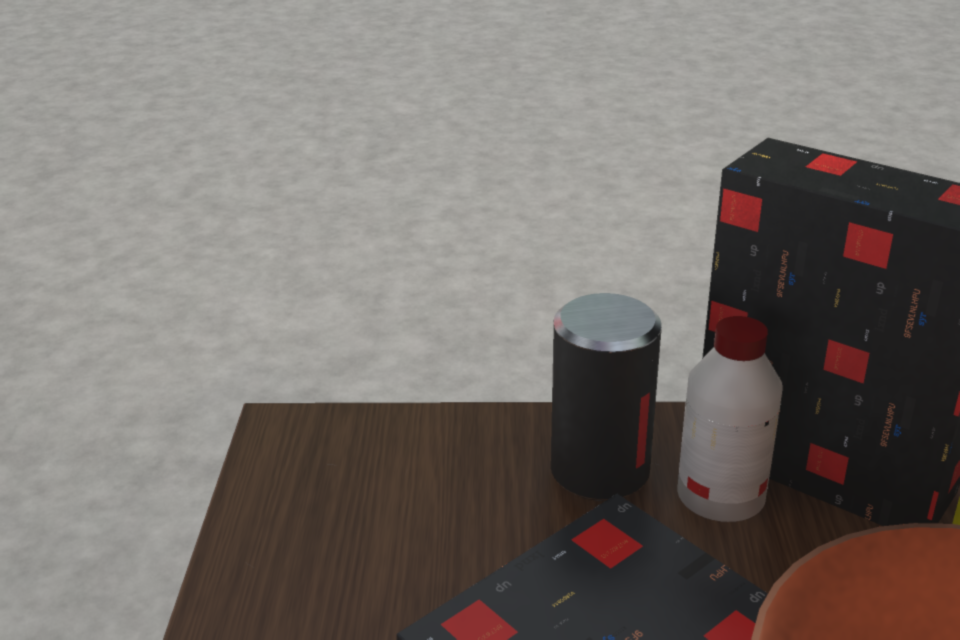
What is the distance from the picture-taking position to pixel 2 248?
2.876 m

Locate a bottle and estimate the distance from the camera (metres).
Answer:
(730, 424), 0.653 metres

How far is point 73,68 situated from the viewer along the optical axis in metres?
4.140

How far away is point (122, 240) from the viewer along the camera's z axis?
2.904 metres

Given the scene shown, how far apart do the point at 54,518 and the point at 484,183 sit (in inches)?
63.86

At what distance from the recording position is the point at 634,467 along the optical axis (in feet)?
2.291

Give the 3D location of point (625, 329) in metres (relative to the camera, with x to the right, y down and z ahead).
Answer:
(0.087, 0.006, 0.659)

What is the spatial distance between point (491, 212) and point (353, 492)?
232.8 cm

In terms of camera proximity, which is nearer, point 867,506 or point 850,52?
point 867,506

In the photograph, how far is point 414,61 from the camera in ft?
13.587

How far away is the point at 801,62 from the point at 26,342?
113.97 inches

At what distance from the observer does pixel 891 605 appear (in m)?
0.541

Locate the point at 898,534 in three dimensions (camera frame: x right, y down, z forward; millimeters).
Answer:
(197, 101, 518)

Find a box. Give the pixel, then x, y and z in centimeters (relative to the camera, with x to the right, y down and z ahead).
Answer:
[849, 322], at (21.5, 0.1, 63.9)

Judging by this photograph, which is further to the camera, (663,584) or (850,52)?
(850,52)

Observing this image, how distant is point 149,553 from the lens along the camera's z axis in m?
1.884

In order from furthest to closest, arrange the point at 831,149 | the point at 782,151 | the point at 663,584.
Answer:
the point at 831,149 → the point at 782,151 → the point at 663,584

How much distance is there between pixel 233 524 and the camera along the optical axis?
27.46 inches

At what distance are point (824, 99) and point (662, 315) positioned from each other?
1585 millimetres
